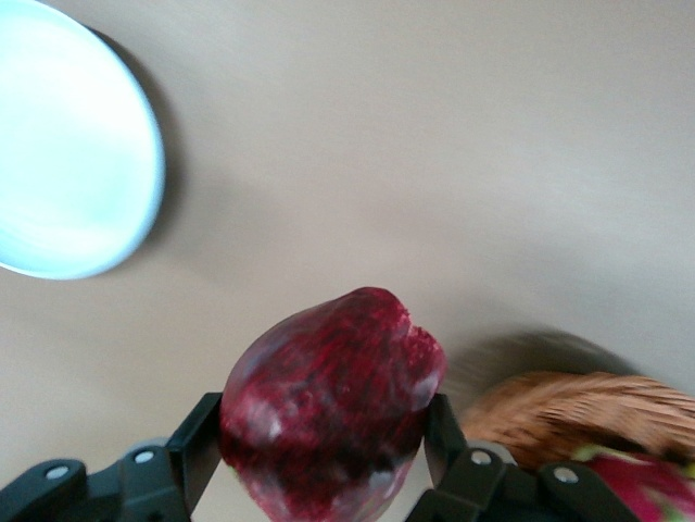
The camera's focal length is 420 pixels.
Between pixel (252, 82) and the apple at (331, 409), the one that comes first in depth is the apple at (331, 409).
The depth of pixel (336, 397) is 12.3 cm.
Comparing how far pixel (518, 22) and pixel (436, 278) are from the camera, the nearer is pixel (518, 22).
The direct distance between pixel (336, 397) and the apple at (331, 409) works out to 0.4 cm.
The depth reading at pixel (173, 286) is 36.2 cm.
